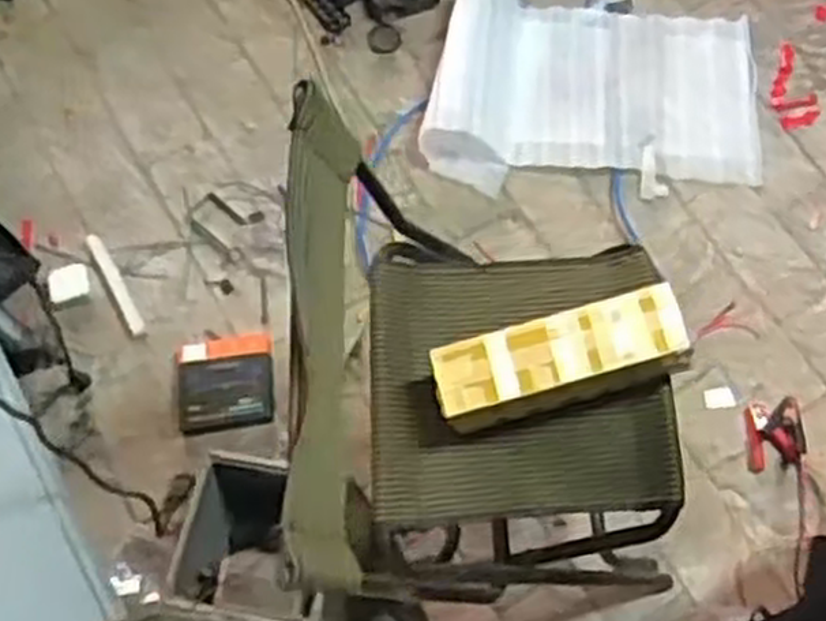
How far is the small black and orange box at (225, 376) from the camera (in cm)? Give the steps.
Opposite edges: (226, 335), (226, 430)
Real size ≈ 13.0 cm
Size in the image = 430 - 335 = 95 px
Focal length ≈ 1040 px
Distance from the camera = focal length × real size / size in the image = 1040 × 13.0 / 95 = 142.3 cm
